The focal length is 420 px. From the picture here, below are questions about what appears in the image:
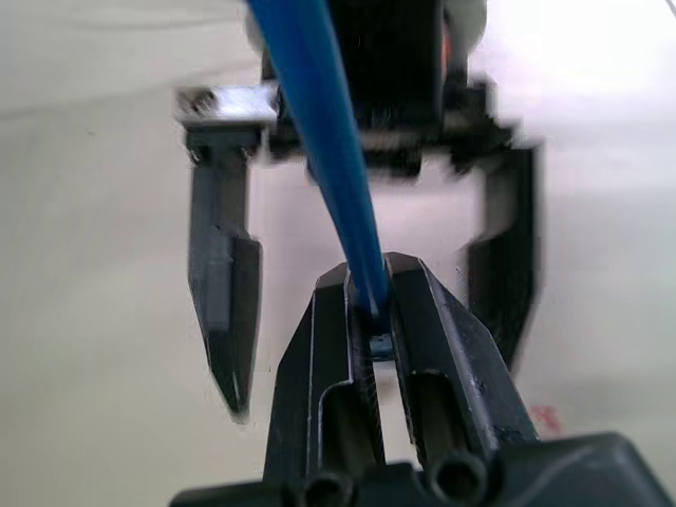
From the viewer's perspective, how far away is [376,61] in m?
0.101

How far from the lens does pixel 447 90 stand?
4.12 inches

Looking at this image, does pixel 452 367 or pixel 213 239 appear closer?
pixel 452 367

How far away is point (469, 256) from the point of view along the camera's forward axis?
12.1 cm

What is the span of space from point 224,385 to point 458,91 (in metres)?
0.094

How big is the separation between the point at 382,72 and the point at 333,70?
0.192 feet

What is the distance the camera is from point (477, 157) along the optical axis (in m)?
0.112

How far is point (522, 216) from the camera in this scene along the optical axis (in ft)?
0.348

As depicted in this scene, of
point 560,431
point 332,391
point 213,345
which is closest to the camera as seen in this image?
point 332,391

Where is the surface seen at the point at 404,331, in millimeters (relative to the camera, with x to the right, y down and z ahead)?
(12, 13, 68)

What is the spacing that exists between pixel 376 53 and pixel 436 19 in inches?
0.65

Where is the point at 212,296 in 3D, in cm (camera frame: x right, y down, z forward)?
(-2.9, 1.1, 10.3)

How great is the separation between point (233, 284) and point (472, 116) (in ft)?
0.242

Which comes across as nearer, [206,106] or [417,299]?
[417,299]

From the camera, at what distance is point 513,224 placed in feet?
0.348

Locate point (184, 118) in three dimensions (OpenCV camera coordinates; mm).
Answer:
(-40, -36, 112)

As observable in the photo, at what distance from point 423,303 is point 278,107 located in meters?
0.069

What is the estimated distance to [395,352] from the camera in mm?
68

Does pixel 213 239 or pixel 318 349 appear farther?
pixel 213 239

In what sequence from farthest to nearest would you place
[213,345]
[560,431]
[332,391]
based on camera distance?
[560,431]
[213,345]
[332,391]

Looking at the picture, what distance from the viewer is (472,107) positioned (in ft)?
0.346

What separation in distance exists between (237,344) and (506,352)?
6.8 centimetres

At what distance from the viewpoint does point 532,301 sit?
102 millimetres
